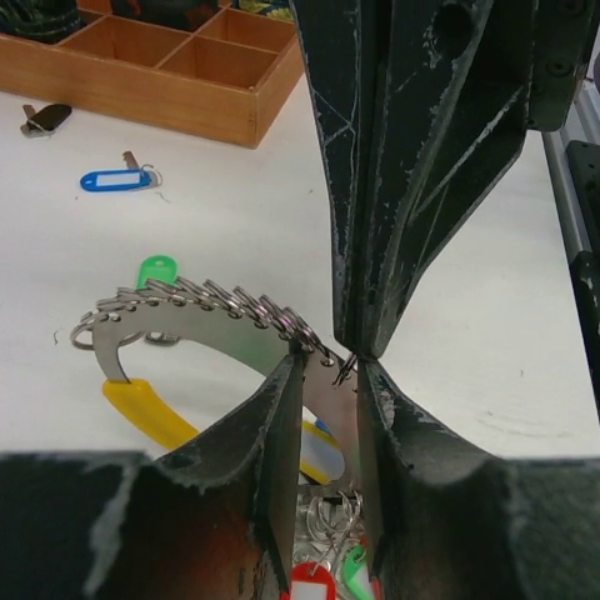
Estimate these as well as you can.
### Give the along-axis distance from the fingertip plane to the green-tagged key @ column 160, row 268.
Around 131 millimeters

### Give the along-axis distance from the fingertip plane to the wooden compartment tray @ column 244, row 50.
Around 379 millimeters

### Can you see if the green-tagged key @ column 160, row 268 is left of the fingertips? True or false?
True

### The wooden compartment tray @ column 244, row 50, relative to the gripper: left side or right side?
Left

